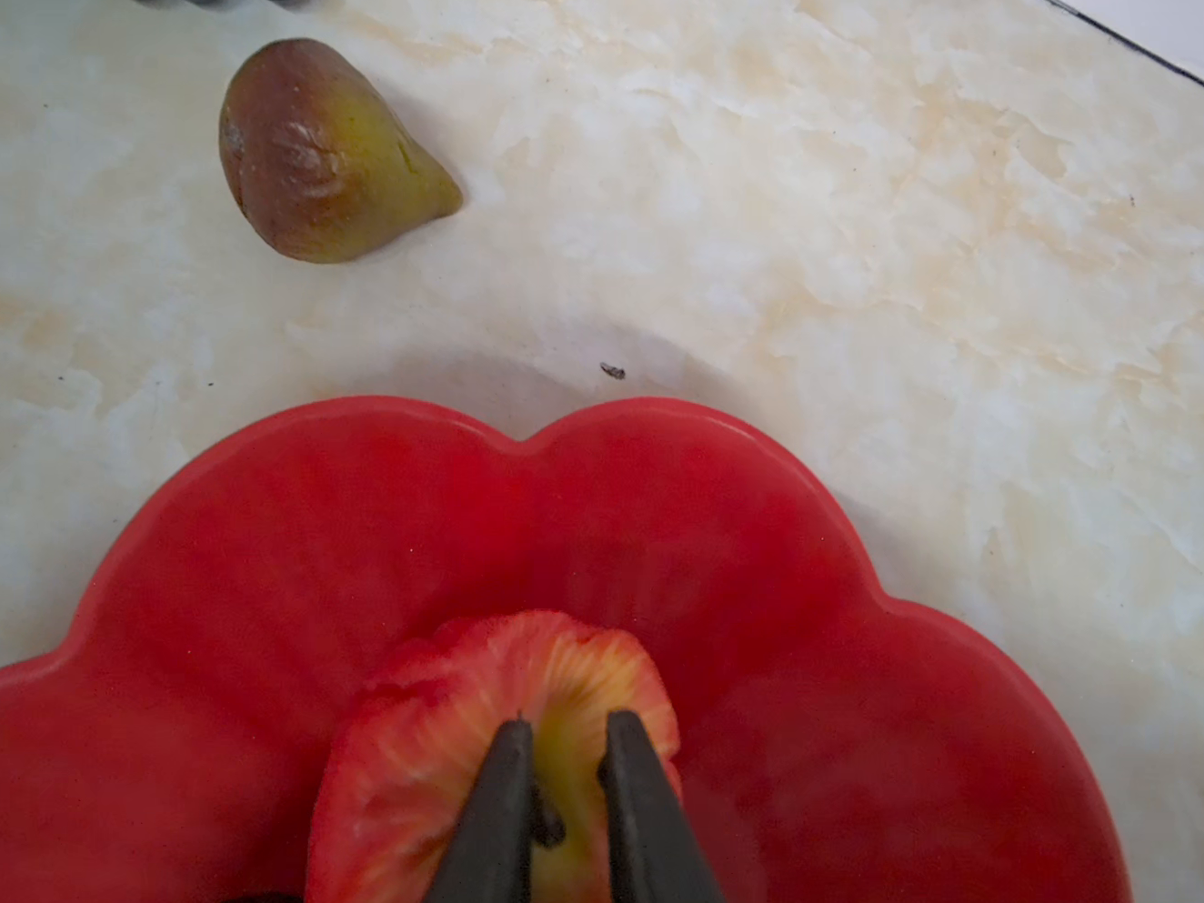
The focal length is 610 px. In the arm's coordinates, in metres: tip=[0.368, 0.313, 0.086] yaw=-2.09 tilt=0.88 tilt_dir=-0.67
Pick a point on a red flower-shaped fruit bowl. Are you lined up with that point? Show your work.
Red flower-shaped fruit bowl: pixel (85, 796)
Going straight down, the gripper lands at: (570, 752)
Error right in the picture: about -0.084 m
Error up in the picture: about -0.010 m
Picture right, in the arm's axes = (cos(yaw), sin(yaw)) = (cos(-2.09), sin(-2.09)) = (-0.496, -0.868)
Picture up, in the arm's axes = (-sin(yaw), cos(yaw)) = (0.868, -0.496)
Move = error right * picture right + error up * picture up = -0.084 * (-0.496, -0.868) + (-0.010) * (0.868, -0.496) = (0.033, 0.078) m
New position = tip + move = (0.368, 0.313) + (0.033, 0.078) = (0.401, 0.391) m
Distance to move = sqrt(0.033^2 + 0.078^2) = 0.085 m
Lined up (within 0.02 m)? 0.085 >= 0.02, so no
